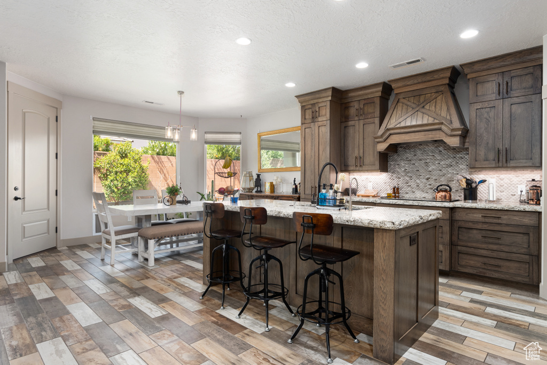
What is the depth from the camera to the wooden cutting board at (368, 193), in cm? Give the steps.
Opposite edges: (357, 193), (377, 194)
Real span parallel to the image plane ≈ 34.5 cm
Span in pixels = √((377 − 357)² + (194 − 193)²) = 20 px
Focal length ≈ 300 px
Depth = focal length × real span / span in pixels = 300 × 34.5 / 20 = 517.5 cm
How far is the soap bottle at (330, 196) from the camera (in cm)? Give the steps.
Opposite edges: (330, 183), (330, 205)
Real span parallel to the image plane ≈ 20.6 cm
Span in pixels = 205 − 183 = 22 px
Depth = focal length × real span / span in pixels = 300 × 20.6 / 22 = 280.9 cm
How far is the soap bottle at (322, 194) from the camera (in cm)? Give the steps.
Opposite edges: (323, 183), (323, 205)
Real span parallel to the image plane ≈ 20.7 cm
Span in pixels = 205 − 183 = 22 px
Depth = focal length × real span / span in pixels = 300 × 20.7 / 22 = 282.3 cm
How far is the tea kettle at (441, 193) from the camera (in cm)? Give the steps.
Opposite edges: (433, 190), (451, 190)
Real span parallel to the image plane ≈ 25.4 cm
Span in pixels = 451 − 433 = 18 px
Depth = focal length × real span / span in pixels = 300 × 25.4 / 18 = 423.3 cm
